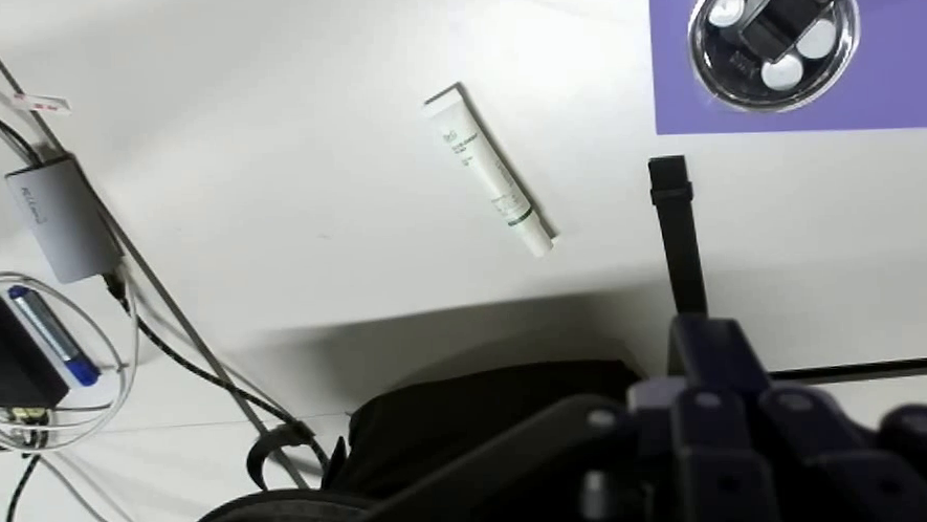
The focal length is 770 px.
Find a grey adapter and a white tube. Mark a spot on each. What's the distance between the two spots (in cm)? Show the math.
Grey adapter: pixel (63, 220), depth ≈ 65.1 cm
White tube: pixel (488, 162), depth ≈ 56.9 cm
Difference in the image plane ≈ 37.0 cm
Depth difference = 65.1 - 56.9 = 8.2 cm
Distance = sqrt(difference in the image plane^2 + depth difference^2) = sqrt(37.0^2 + 8.2^2) = 37.9 cm
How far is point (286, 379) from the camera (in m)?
0.78
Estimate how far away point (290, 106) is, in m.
0.58
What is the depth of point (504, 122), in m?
0.56
